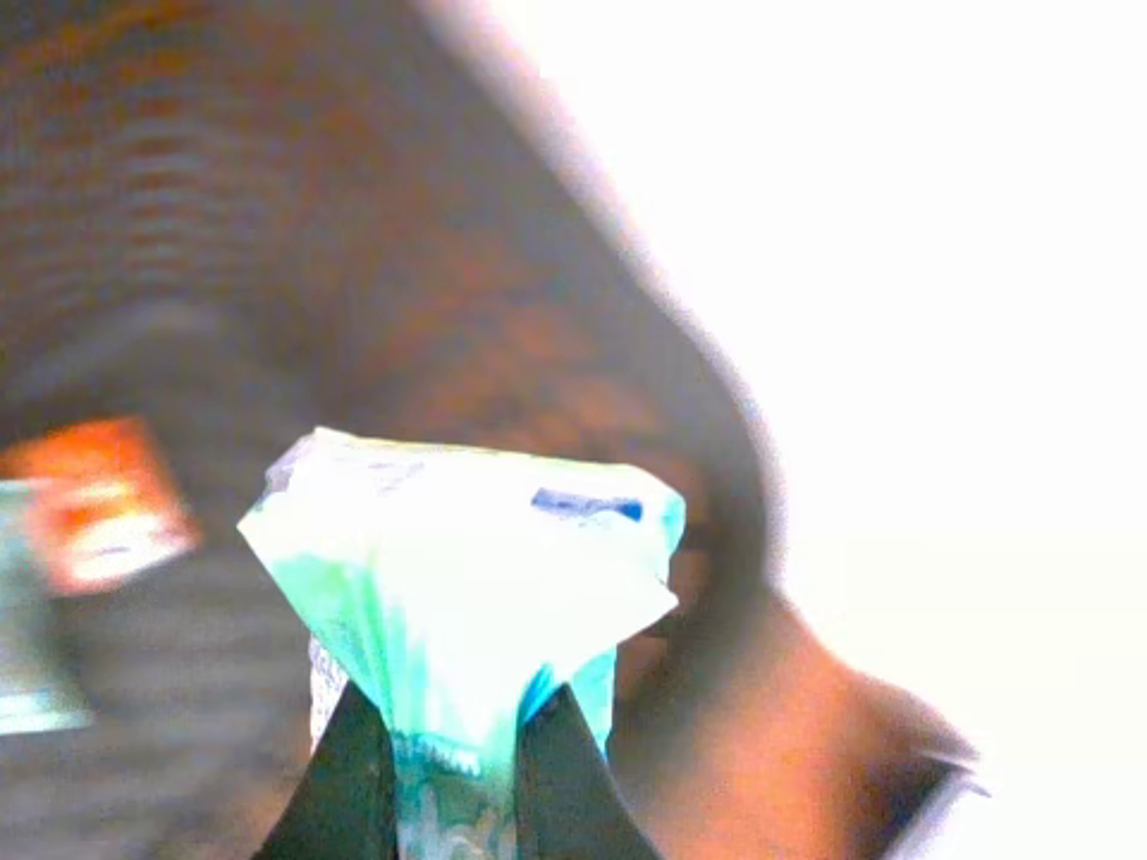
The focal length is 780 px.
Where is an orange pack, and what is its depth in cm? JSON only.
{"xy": [111, 512], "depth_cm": 39.6}
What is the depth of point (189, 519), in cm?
41.1
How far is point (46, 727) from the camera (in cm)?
36.5
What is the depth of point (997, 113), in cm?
34.3
